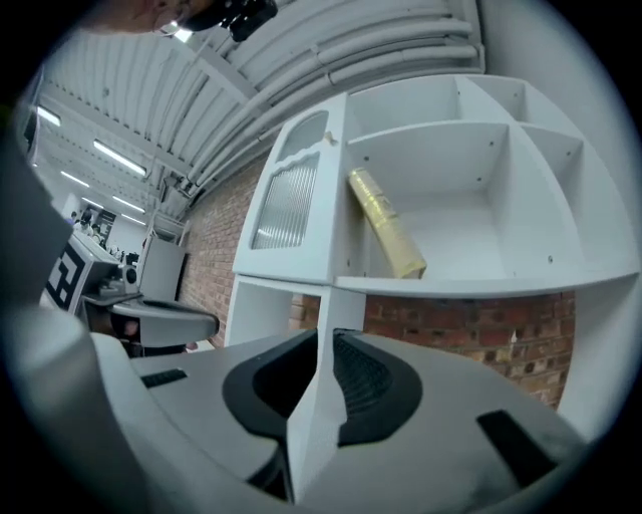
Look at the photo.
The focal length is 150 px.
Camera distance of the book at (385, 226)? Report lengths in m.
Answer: It's about 0.22 meters away.
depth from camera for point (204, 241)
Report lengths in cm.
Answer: The depth is 147 centimeters.
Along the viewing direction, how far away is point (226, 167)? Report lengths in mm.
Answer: Roughly 1505 millimeters.
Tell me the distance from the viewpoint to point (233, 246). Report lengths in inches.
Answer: Somewhere near 41 inches.
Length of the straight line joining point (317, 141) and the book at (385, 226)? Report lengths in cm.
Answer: Looks like 32 centimeters.
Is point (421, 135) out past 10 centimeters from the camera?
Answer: Yes.
